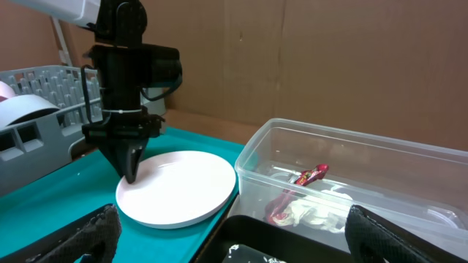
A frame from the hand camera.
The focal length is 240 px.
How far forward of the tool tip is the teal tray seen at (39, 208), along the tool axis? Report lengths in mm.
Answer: 193mm along the approach axis.
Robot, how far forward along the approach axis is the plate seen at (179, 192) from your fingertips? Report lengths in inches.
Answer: 9.0in or so.
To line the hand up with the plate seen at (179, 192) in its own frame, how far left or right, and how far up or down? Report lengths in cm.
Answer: In gripper coordinates, pointing the fingers straight at the plate seen at (179, 192) calls for a shift of 8.5cm to the left and 17.5cm down.
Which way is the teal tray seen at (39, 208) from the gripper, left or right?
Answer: For the teal tray seen at (39, 208), it's left.
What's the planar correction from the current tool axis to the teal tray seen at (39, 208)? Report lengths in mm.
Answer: It's 284mm to the left and 177mm down in the gripper's frame.
